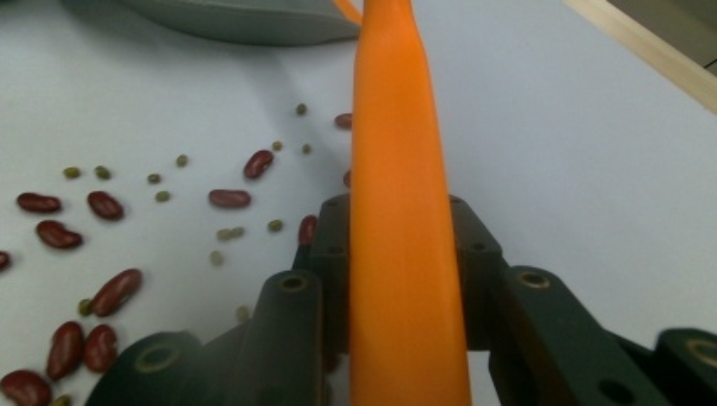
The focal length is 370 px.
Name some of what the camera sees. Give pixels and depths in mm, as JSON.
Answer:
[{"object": "handle", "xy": [398, 127], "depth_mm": 85}]

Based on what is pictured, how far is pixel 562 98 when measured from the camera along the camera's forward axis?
0.221m

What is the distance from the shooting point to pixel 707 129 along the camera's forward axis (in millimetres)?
225

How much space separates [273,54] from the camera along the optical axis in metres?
0.202

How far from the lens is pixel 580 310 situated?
61mm

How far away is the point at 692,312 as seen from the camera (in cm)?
15.5

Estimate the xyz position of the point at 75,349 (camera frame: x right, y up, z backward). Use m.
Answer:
(-0.086, -0.045, -0.111)

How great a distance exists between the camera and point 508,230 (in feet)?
0.535

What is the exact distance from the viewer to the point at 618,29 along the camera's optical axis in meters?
0.314

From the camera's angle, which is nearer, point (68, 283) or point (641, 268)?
point (68, 283)

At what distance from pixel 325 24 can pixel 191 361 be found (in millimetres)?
190

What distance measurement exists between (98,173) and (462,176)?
0.156 metres

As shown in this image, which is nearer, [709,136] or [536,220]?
[536,220]

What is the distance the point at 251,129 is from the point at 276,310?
0.125m

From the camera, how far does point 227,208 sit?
147 millimetres

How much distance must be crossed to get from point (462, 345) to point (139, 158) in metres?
0.148

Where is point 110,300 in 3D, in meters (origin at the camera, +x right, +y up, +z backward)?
(-0.081, -0.032, -0.119)

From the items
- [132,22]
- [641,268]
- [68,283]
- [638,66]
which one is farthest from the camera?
[638,66]
